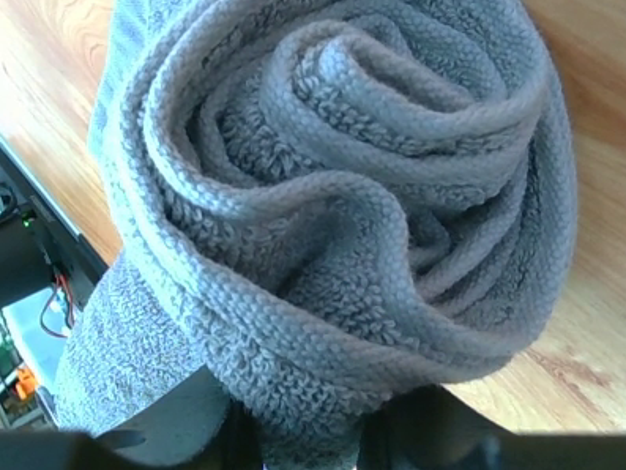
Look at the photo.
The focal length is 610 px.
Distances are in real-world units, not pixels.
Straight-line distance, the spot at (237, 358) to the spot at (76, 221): 364 mm.
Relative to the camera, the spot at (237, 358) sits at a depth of 93 mm.
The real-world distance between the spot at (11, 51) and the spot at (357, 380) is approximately 364 mm.
